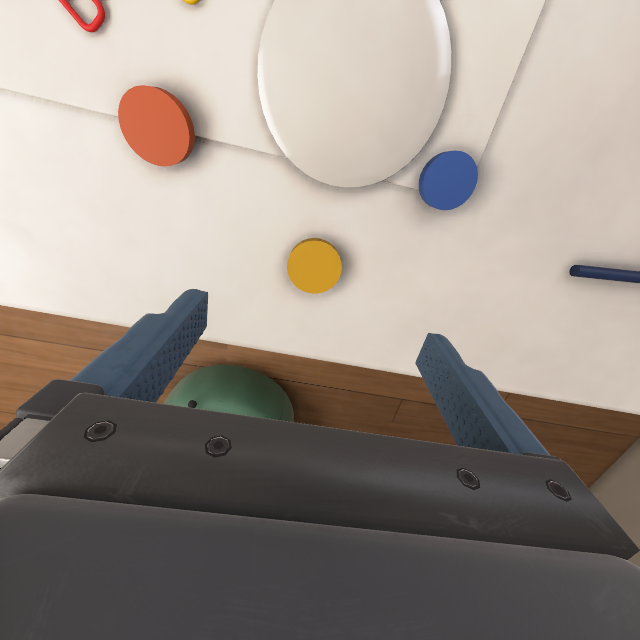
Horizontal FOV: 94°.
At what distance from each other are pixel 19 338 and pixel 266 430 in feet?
5.089

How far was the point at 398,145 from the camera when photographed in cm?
20.0

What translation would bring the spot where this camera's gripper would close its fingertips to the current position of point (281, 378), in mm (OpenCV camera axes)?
(-158, 237, 1078)

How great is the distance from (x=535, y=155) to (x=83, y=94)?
12.13 inches

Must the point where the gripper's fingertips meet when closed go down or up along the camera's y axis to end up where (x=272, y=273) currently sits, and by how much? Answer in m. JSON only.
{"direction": "up", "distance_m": 0.044}

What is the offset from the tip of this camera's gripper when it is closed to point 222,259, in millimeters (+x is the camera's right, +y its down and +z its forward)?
(-80, -55, 93)

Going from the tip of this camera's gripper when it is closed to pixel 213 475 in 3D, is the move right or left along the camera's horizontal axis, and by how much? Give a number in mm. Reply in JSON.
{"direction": "left", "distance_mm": 17}

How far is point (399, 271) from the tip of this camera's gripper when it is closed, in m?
0.129

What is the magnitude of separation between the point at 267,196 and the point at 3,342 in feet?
4.888

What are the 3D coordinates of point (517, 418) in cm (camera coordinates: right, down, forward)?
(6.9, 3.4, 10.4)

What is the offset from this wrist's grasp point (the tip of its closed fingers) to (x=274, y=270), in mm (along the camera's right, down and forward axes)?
(-38, -46, 98)

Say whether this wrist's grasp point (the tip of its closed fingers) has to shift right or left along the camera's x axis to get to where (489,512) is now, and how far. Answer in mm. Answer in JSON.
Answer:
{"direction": "right", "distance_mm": 32}

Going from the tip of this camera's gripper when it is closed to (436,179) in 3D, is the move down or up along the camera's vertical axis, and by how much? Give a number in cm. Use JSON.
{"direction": "up", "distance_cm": 10.3}

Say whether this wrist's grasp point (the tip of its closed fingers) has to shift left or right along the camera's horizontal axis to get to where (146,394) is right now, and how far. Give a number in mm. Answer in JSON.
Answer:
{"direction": "left", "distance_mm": 54}

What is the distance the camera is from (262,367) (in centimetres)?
120.3

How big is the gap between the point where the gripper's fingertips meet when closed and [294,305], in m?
0.116

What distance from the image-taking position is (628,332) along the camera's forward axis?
283 mm

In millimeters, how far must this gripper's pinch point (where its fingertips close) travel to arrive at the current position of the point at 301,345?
135

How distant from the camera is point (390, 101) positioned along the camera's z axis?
18.9cm

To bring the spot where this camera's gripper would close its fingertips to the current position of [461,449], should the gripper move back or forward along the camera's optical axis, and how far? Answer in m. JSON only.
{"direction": "back", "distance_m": 0.085}
